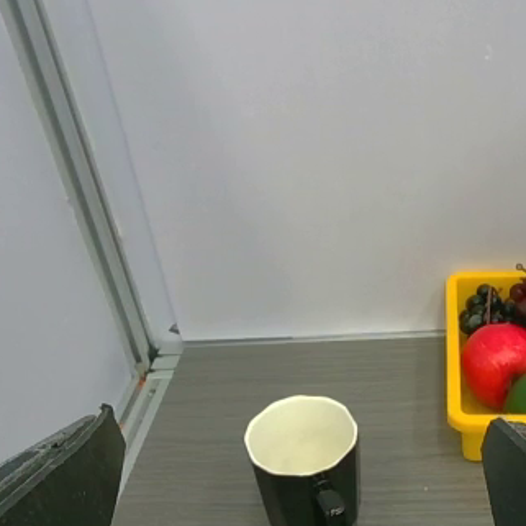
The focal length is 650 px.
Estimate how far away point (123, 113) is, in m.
0.65
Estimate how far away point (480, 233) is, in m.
0.69
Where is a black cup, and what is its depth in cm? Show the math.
Location: (303, 443)
Edge pixels: (255, 476), (357, 473)
Size in pixels = √((357 − 255)² + (476 − 473)²) = 102 px
Physical size ≈ 7.3 cm
Distance from the camera = focal length × physical size / size in pixels = 650 × 7.3 / 102 = 46.5 cm
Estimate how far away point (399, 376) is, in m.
0.69
